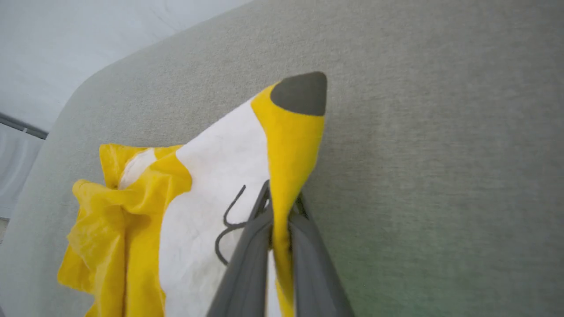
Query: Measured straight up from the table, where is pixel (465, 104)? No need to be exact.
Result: approximately 0.00 m
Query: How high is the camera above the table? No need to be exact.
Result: approximately 0.12 m
